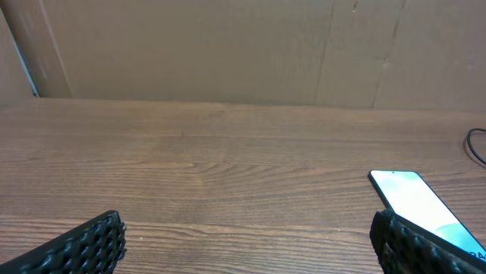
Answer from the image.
Input: Which way should I jog the tool to line it up with the phone at [408, 197], left or right? Tell me briefly.
Output: Confirmed: right.
Input: Would a 350 mm advance of the TCP along its approach vector fall short of the phone at [408, 197]? Yes or no?
Output: No.
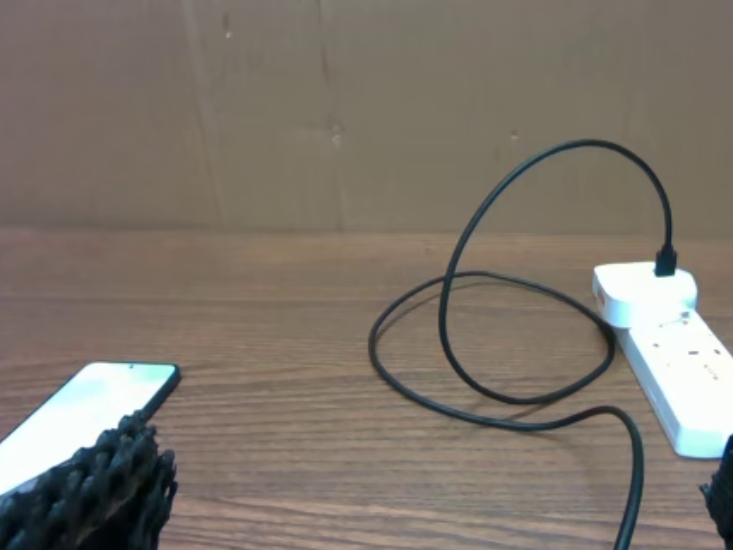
Input: Which way should I jog the tool to line it up with the phone at [115, 388], left or right? Tell me briefly.
Output: Confirmed: left.
Input: Would a 130 mm advance of the TCP along its approach vector fall short of the phone at [115, 388]? Yes or no?
Output: Yes.
